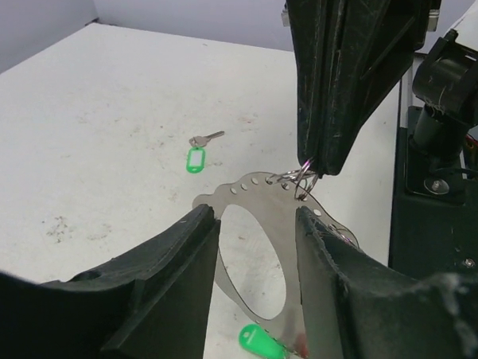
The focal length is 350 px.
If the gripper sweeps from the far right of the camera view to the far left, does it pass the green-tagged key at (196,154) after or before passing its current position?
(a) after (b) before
a

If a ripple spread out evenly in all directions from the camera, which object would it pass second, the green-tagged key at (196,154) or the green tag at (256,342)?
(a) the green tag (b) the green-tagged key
b

